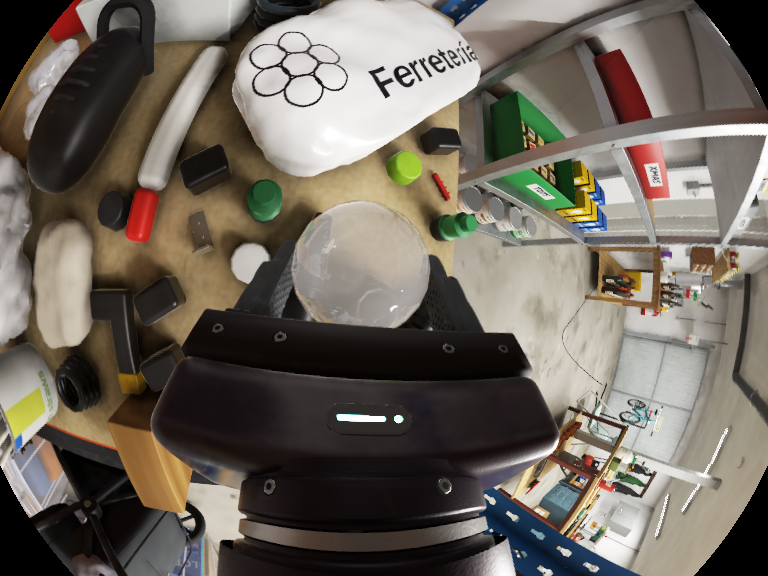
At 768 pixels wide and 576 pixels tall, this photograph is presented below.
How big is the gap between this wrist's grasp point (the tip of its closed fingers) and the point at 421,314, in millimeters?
133

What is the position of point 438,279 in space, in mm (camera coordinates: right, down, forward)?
(30, -5, 137)

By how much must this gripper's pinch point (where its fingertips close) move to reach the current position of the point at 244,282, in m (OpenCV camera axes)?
(-0.117, 0.013, 0.055)

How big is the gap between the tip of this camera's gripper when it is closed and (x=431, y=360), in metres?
0.104

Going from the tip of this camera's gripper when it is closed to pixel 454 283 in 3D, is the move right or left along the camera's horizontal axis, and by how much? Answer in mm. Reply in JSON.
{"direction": "right", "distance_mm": 53}

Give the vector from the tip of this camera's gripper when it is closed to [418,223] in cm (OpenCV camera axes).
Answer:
(5.6, -5.9, 13.4)

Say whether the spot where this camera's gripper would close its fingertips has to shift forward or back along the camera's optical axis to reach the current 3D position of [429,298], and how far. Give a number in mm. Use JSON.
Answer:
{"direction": "back", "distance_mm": 19}

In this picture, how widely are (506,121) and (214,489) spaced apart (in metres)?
1.806

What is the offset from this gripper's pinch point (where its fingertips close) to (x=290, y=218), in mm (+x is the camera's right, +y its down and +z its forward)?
(-77, -50, 70)

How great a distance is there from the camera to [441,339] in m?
0.079

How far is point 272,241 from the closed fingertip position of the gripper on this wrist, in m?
0.115

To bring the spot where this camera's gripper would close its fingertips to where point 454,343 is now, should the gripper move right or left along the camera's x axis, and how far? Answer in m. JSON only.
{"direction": "right", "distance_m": 0.037}

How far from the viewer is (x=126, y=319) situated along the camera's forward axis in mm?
147

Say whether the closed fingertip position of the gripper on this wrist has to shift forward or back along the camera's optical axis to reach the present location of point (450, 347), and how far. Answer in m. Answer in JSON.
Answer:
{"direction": "back", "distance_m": 0.087}

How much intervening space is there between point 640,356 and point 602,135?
18.170 feet

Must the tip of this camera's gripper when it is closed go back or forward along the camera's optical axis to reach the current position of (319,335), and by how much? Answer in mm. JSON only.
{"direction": "back", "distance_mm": 90}

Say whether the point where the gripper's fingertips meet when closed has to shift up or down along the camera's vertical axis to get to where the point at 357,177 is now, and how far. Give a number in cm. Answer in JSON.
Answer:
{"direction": "up", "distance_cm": 10.2}

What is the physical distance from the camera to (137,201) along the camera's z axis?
0.139 m

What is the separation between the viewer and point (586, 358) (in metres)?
2.303

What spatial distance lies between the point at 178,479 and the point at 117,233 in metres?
0.250
